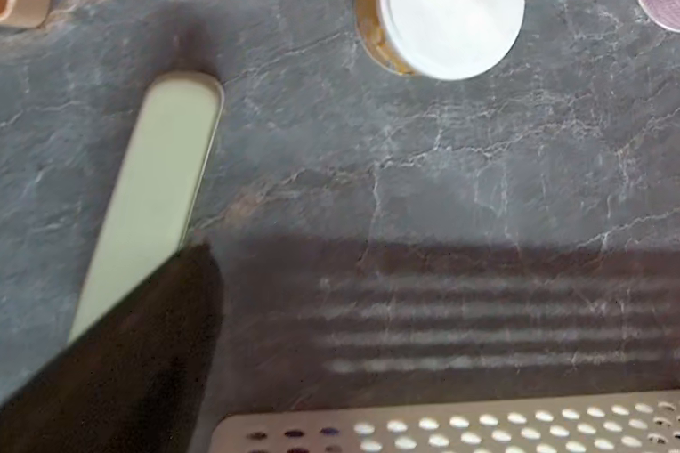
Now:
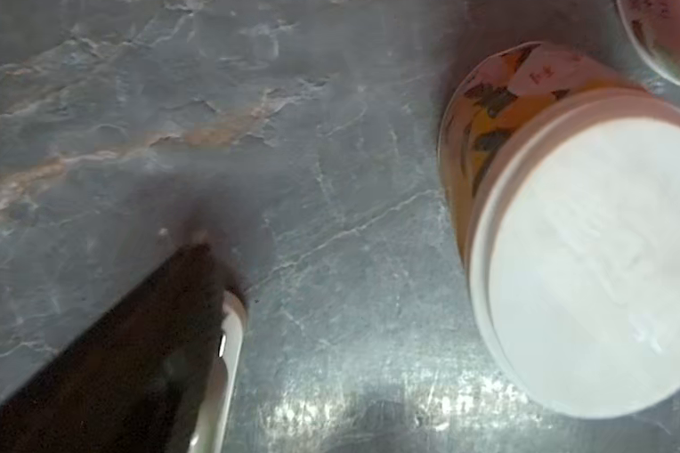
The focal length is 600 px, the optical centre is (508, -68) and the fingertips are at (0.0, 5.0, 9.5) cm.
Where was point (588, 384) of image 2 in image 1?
[436, 50]
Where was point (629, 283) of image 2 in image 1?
[459, 2]
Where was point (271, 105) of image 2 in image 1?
out of view
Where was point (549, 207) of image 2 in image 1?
out of view
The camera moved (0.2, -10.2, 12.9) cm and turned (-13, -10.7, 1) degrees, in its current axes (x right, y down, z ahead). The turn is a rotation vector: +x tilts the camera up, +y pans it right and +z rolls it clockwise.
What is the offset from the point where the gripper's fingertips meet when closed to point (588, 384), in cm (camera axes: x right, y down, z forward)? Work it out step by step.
Same point in image 1: (436, 50)
Lens distortion: small
Without the rotation = (436, 50) rotated by (13, 10.7, -1) degrees = (550, -88)
Disparity in y = -88 − 384 = -472 px
Pixels from centre = -88 − (-68) = -20 px
Depth = (focal length × move down − pixels from centre × move ahead) ÷ disparity = (600 × (-10.2) − (-20) × 12.9) ÷ (-472) = (-6120 − (-258)) ÷ (-472) = -5862 ÷ (-472) = 12.4 cm
Right of the camera ≈ 1.7 cm
Down from the camera ≈ 8.8 cm
Offset = (right, down, depth) − fingertips = (1.7, 8.8, 12.4) − (0.0, 5.0, 9.5) = (1.7, 3.8, 2.9) cm
Would the fingertips close on that exact spot? no
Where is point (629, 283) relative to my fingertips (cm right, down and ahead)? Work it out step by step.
Same point in image 1: (459, 2)
Lens distortion: small
Without the rotation = (459, 2) rotated by (13, 10.7, -1) degrees = (572, -135)
Disparity in y = -135 − 283 = -418 px
Pixels from centre = -135 − (-68) = -67 px
Depth = (focal length × move down − pixels from centre × move ahead) ÷ disparity = (600 × (-10.2) − (-67) × 12.9) ÷ (-418) = (-6120 − (-864.3)) ÷ (-418) = -5255.7 ÷ (-418) = 12.6 cm
Right of the camera ≈ 2.6 cm
Down from the camera ≈ 6.9 cm
Offset = (right, down, depth) − fingertips = (2.6, 6.9, 12.6) − (0.0, 5.0, 9.5) = (2.6, 1.9, 3.1) cm
Would the fingertips close on that exact spot? no
